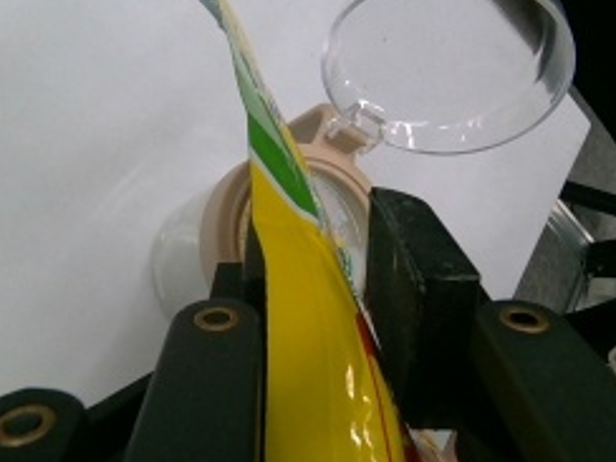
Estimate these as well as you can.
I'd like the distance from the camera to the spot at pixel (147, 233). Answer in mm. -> Somewhere near 270 mm.
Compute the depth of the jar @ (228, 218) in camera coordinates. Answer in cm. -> It's roughly 19.6 cm from the lens.
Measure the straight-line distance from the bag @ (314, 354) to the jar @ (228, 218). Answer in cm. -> Looks like 12.1 cm.
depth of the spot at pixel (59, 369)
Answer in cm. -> The camera is 23.9 cm from the spot at pixel (59, 369).
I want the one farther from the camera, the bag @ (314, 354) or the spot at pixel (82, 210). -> It would be the spot at pixel (82, 210).
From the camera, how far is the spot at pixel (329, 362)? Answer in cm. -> 8.0 cm from the camera.
